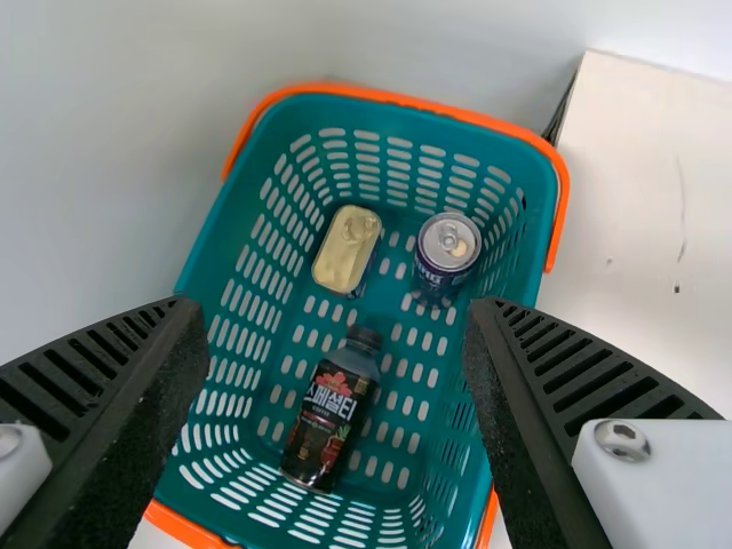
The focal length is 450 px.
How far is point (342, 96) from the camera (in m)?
0.41
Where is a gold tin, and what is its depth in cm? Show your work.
Position in the image: (344, 257)
Opposite edges: (333, 290), (361, 207)
Size in the image = sqrt((361 - 333)^2 + (290 - 207)^2) = 88 px
Actual size: about 10.4 cm
Depth = focal length * actual size / size in the image = 450 * 10.4 / 88 = 53.2 cm
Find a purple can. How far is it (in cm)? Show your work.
Position in the image: (448, 246)
Opposite edges: (415, 255), (474, 262)
Size in the image = sqrt((474 - 415)^2 + (262 - 255)^2) = 59 px
Actual size: about 5.0 cm
Depth = focal length * actual size / size in the image = 450 * 5.0 / 59 = 38.1 cm
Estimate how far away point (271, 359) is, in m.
0.51
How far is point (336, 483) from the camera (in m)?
0.44
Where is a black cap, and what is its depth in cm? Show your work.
Position in the image: (361, 334)
Opposite edges: (349, 329), (381, 343)
Size in the image = sqrt((381 - 349)^2 + (343 - 329)^2) = 35 px
Actual size: about 3.6 cm
Depth = focal length * actual size / size in the image = 450 * 3.6 / 35 = 46.3 cm
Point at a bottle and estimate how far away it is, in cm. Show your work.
Position in the image: (344, 382)
Opposite edges: (302, 485), (366, 328)
Size in the image = sqrt((366 - 302)^2 + (485 - 328)^2) = 170 px
Actual size: about 16.2 cm
Depth = focal length * actual size / size in the image = 450 * 16.2 / 170 = 42.9 cm
